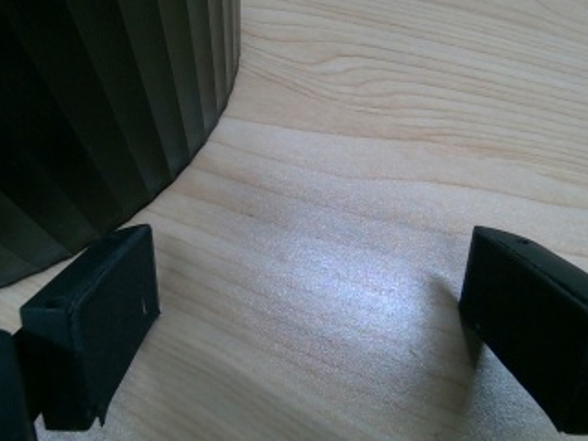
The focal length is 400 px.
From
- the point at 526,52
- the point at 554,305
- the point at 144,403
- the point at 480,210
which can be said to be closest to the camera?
the point at 554,305

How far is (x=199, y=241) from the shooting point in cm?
11.1

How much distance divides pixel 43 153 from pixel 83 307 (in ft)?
0.110

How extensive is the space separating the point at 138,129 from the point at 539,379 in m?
0.095

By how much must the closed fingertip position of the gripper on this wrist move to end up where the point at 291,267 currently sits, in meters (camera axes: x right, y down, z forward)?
(-0.004, 0.006, -0.004)

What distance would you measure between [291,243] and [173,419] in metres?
0.052

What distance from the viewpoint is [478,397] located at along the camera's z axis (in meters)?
0.095

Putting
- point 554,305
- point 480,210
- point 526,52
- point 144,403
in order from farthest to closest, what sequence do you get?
point 526,52, point 480,210, point 144,403, point 554,305

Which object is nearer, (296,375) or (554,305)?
(554,305)

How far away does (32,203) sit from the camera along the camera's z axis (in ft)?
0.267

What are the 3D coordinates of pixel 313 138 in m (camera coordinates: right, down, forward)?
(0.006, -0.026, 0.130)

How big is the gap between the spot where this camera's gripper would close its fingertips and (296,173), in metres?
0.023

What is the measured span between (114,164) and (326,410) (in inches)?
2.97

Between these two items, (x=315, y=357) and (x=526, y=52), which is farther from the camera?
(x=526, y=52)

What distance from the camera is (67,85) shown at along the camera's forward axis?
2.69 inches

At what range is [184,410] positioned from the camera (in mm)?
91

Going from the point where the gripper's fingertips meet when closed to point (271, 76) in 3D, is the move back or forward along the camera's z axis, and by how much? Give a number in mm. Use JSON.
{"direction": "forward", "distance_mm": 30}

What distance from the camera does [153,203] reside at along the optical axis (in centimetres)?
11.6

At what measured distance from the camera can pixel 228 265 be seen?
4.25 inches

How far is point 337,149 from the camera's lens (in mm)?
128

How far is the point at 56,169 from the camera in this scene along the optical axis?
0.258 feet

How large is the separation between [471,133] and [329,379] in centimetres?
9.1

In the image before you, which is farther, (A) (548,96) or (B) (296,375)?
(A) (548,96)

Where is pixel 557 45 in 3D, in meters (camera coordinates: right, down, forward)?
(0.100, -0.067, 0.156)

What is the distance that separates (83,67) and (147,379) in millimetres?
70

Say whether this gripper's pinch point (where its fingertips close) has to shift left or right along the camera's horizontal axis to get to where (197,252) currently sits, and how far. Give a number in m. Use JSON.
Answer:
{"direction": "left", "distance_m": 0.030}

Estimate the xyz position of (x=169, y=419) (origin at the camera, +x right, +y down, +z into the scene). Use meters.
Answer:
(-0.028, 0.046, 0.090)
